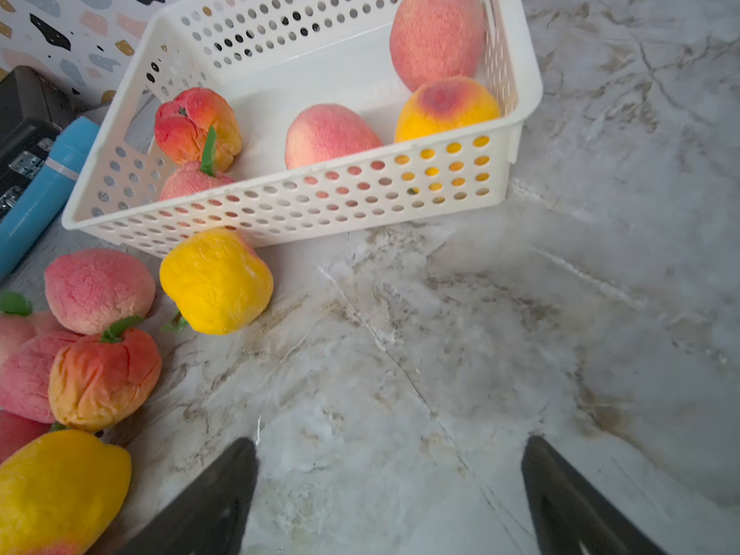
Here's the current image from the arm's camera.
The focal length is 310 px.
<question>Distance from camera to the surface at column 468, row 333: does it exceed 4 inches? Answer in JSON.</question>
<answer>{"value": true}</answer>
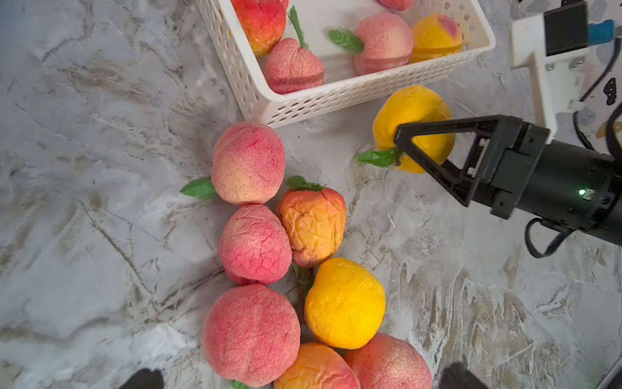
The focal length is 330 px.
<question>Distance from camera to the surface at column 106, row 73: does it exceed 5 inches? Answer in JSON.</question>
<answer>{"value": true}</answer>
